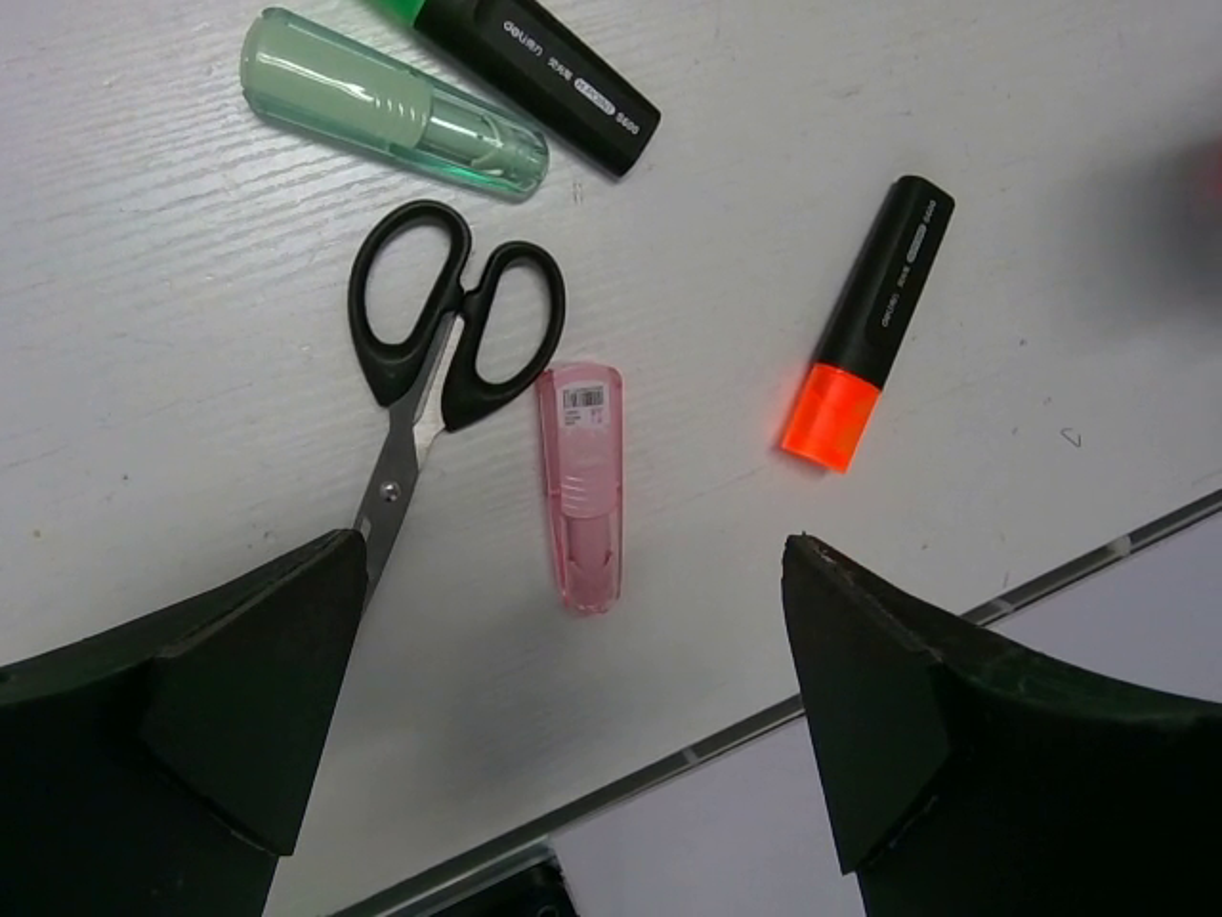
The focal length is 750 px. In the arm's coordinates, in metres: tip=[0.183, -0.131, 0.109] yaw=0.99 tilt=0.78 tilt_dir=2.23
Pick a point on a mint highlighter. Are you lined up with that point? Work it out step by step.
Mint highlighter: at (392, 106)
Going straight down, the gripper lands at: (486, 472)
Error right in the image: about -0.026 m
Error up in the image: about 0.106 m
Image right, in the arm's axes = (cos(yaw), sin(yaw)) = (cos(0.99), sin(0.99)) = (0.549, 0.836)
Image up, in the arm's axes = (-sin(yaw), cos(yaw)) = (-0.836, 0.549)
Move = error right * image right + error up * image up = -0.026 * (0.549, 0.836) + 0.106 * (-0.836, 0.549) = (-0.103, 0.036) m
Goal = tip + move = (0.183, -0.131) + (-0.103, 0.036) = (0.080, -0.095) m
Distance to move = sqrt((-0.103)^2 + 0.036^2) = 0.109 m
Lined up (within 0.02 m)? 0.109 >= 0.02, so no
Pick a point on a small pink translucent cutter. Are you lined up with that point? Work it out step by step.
Small pink translucent cutter: at (583, 488)
Going straight down, the gripper lands at: (486, 472)
Error right in the image: about 0.029 m
Error up in the image: about -0.005 m
Image right, in the arm's axes = (cos(yaw), sin(yaw)) = (cos(0.99), sin(0.99)) = (0.549, 0.836)
Image up, in the arm's axes = (-sin(yaw), cos(yaw)) = (-0.836, 0.549)
Move = error right * image right + error up * image up = 0.029 * (0.549, 0.836) + (-0.005) * (-0.836, 0.549) = (0.020, 0.021) m
Goal = tip + move = (0.183, -0.131) + (0.020, 0.021) = (0.203, -0.110) m
Distance to move = sqrt(0.020^2 + 0.021^2) = 0.029 m
Lined up (within 0.02 m)? 0.029 >= 0.02, so no
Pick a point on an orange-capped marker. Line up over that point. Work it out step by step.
Orange-capped marker: at (869, 325)
Going straight down, the gripper lands at: (486, 472)
Error right in the image: about 0.130 m
Error up in the image: about 0.047 m
Image right, in the arm's axes = (cos(yaw), sin(yaw)) = (cos(0.99), sin(0.99)) = (0.549, 0.836)
Image up, in the arm's axes = (-sin(yaw), cos(yaw)) = (-0.836, 0.549)
Move = error right * image right + error up * image up = 0.130 * (0.549, 0.836) + 0.047 * (-0.836, 0.549) = (0.032, 0.134) m
Goal = tip + move = (0.183, -0.131) + (0.032, 0.134) = (0.215, 0.003) m
Distance to move = sqrt(0.032^2 + 0.134^2) = 0.138 m
Lined up already (within 0.02 m)? 0.138 >= 0.02, so no
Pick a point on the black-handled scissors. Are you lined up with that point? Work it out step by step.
Black-handled scissors: at (430, 354)
Going straight down, the gripper lands at: (486, 472)
Error right in the image: about -0.017 m
Error up in the image: about 0.038 m
Image right, in the arm's axes = (cos(yaw), sin(yaw)) = (cos(0.99), sin(0.99)) = (0.549, 0.836)
Image up, in the arm's axes = (-sin(yaw), cos(yaw)) = (-0.836, 0.549)
Move = error right * image right + error up * image up = -0.017 * (0.549, 0.836) + 0.038 * (-0.836, 0.549) = (-0.041, 0.007) m
Goal = tip + move = (0.183, -0.131) + (-0.041, 0.007) = (0.142, -0.124) m
Distance to move = sqrt((-0.041)^2 + 0.007^2) = 0.042 m
Lined up (within 0.02 m)? 0.042 >= 0.02, so no
